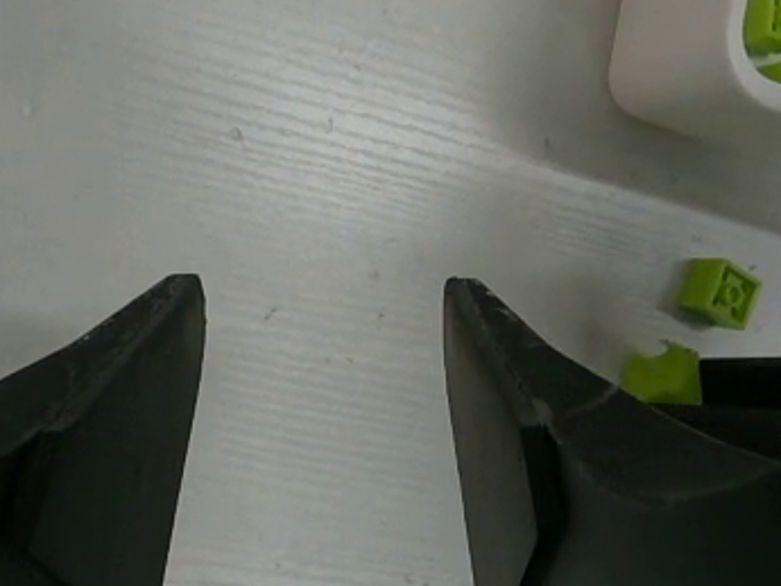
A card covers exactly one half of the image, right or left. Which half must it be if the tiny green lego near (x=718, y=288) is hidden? right
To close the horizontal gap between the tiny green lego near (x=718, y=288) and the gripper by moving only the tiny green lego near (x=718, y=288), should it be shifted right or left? left
